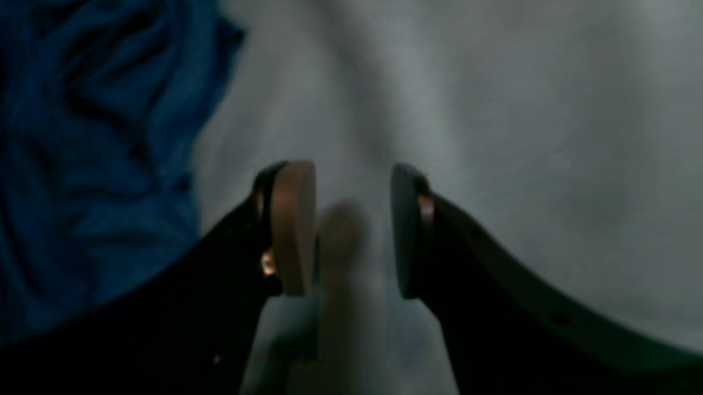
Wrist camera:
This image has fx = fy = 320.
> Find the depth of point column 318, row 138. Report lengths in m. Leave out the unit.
0.163
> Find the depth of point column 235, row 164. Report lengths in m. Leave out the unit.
0.167
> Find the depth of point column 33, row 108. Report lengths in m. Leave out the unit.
0.170
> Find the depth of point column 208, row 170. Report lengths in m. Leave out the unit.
0.169
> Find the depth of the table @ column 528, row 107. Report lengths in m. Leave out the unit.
0.143
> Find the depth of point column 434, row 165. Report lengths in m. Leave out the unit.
0.148
